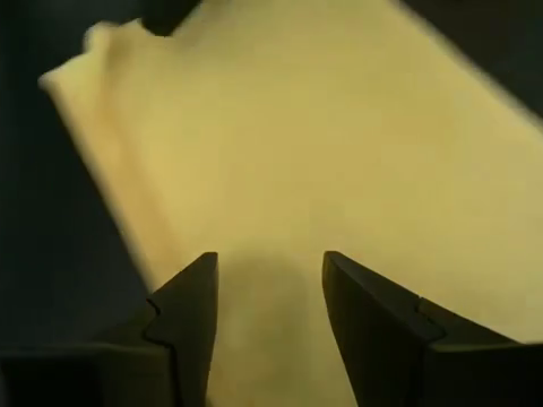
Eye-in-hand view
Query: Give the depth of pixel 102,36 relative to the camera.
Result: Estimated at 16.7 centimeters.
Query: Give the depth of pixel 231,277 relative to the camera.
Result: Estimated at 12.5 centimeters.
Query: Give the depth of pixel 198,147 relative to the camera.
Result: Estimated at 14.7 centimeters.
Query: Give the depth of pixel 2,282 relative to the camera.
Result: Estimated at 12.2 centimeters.
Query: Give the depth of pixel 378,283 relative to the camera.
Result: Estimated at 8.5 centimeters.
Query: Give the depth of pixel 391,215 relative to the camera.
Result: Estimated at 13.9 centimeters.
